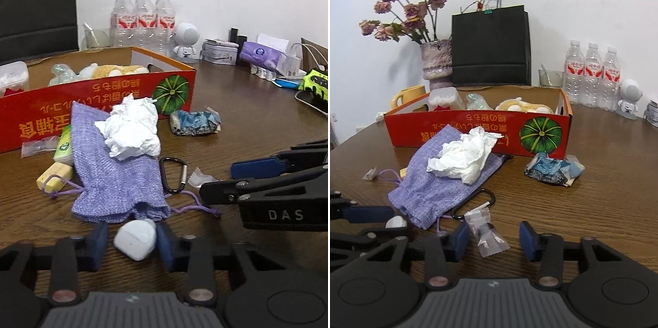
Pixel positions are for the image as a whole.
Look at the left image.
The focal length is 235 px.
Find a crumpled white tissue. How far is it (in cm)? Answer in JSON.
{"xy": [131, 127], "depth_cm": 21.2}
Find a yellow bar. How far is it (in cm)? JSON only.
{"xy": [55, 176], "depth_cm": 20.7}
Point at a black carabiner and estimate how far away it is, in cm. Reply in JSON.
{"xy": [174, 175], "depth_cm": 23.0}
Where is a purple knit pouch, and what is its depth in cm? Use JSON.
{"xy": [113, 176], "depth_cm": 18.8}
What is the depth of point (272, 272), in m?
0.06
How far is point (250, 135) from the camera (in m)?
0.31
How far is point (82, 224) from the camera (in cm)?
18.0
